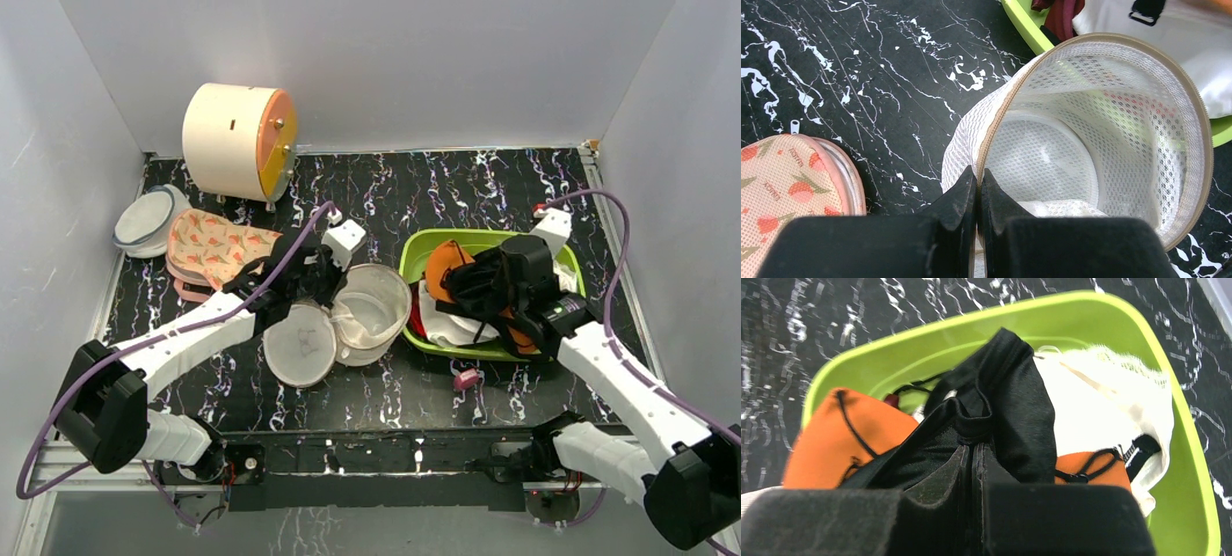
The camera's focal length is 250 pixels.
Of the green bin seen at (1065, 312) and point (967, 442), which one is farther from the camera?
the green bin seen at (1065, 312)
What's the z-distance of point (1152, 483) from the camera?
7.6 in
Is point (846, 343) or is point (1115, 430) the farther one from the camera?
point (846, 343)
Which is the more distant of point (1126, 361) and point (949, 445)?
point (1126, 361)
